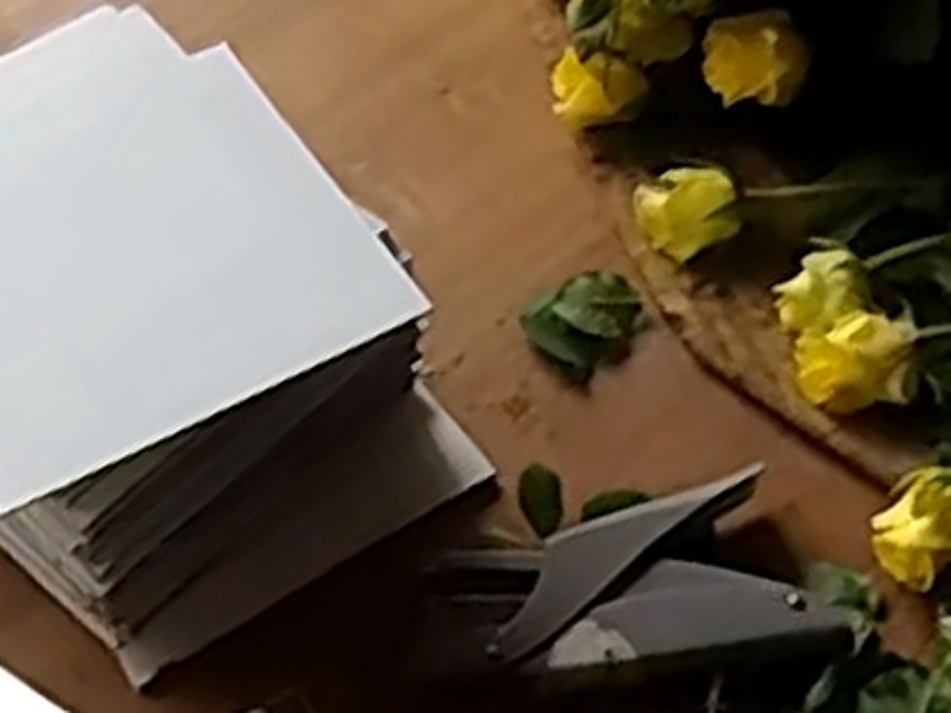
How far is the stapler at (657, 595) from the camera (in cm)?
56.4
